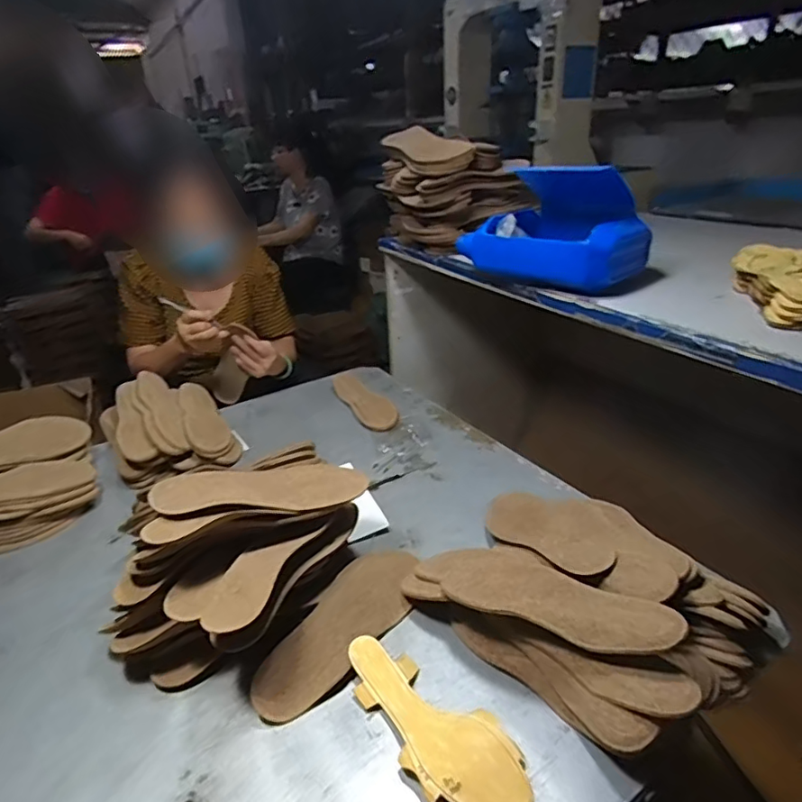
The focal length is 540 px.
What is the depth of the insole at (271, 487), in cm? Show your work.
Opposite edges: (148, 499), (369, 483)
Actual size ≈ 28.2 cm
Size in pixels = √((369 - 148)² + (499 - 483)²) = 222 px
Distance from the camera = focal length · actual size / size in pixels = 540 · 28.2 / 222 = 68.6 cm
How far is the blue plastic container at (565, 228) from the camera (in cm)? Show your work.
Opposite edges: (457, 239), (652, 239)
Actual size ≈ 32.0 cm
Size in pixels = 652 - 457 = 195 px
Distance from the camera = focal length · actual size / size in pixels = 540 · 32.0 / 195 = 88.6 cm
